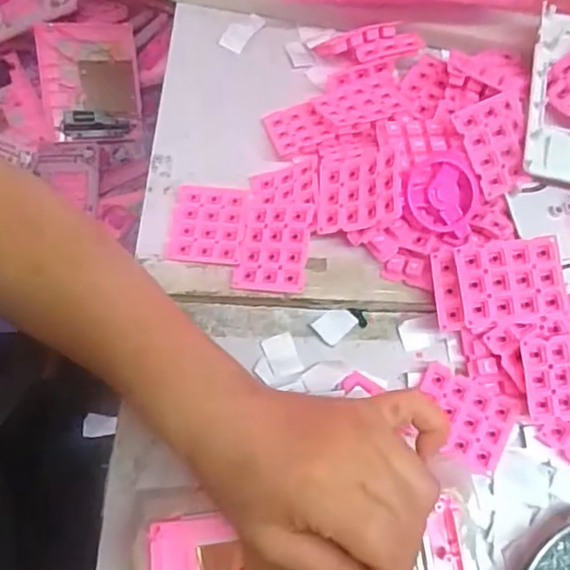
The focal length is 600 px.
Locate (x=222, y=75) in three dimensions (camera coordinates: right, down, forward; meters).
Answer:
(-0.051, -0.171, 0.492)

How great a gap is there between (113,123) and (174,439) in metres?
0.681

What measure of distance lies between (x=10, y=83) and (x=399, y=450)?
2.799ft

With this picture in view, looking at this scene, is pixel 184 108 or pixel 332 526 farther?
pixel 184 108

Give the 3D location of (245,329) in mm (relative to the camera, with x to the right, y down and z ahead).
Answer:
(-27, 30, 410)

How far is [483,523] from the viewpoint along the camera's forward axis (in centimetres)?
35.8

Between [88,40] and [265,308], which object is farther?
[88,40]

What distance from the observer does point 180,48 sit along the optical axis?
50.0 cm

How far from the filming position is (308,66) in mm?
484

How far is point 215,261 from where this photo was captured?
410 millimetres

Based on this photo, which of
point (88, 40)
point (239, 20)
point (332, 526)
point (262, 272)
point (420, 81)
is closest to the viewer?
point (332, 526)

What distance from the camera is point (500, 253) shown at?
14.34 inches

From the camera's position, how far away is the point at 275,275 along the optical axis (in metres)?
0.395

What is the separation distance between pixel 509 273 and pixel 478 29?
227 millimetres

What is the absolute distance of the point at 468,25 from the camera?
47.7 centimetres

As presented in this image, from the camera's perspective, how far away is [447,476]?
0.350 meters

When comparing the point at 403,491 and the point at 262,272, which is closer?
the point at 403,491

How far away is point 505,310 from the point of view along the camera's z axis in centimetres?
35.8

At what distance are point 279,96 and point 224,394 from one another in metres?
0.269

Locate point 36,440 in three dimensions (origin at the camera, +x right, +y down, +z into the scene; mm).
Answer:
(-180, 113, 436)

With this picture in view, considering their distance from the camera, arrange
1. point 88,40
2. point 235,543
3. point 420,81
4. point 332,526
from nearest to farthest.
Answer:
point 332,526 < point 235,543 < point 420,81 < point 88,40

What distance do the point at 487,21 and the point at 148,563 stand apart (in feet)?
1.480

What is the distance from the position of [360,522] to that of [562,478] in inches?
7.29
